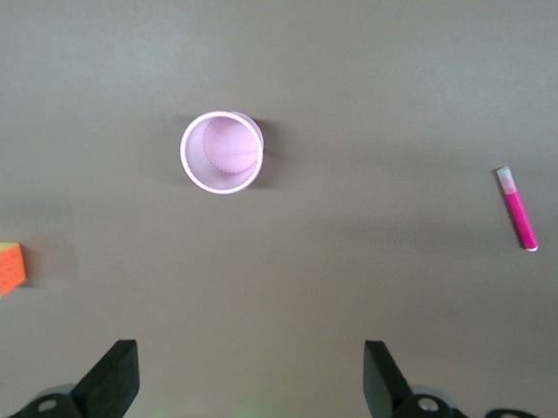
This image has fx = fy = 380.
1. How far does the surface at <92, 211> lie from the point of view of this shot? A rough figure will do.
21 inches
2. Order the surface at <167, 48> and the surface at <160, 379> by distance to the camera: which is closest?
the surface at <167, 48>
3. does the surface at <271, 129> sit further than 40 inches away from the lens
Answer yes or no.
no
